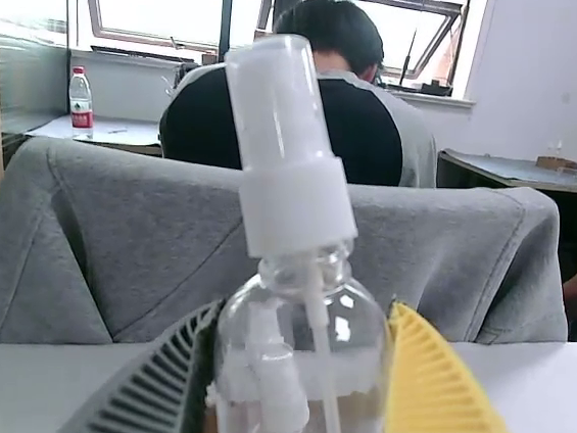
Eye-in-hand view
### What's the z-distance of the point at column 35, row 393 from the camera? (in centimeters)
About 37.8 centimeters.

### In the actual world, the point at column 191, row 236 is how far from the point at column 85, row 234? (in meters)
About 0.095 meters.

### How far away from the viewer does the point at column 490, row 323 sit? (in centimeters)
About 52.6 centimeters.

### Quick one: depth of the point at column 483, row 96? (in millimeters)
About 2357 millimeters.

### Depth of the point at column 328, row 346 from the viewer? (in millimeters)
About 123 millimeters.

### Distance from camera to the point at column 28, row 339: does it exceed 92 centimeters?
No.

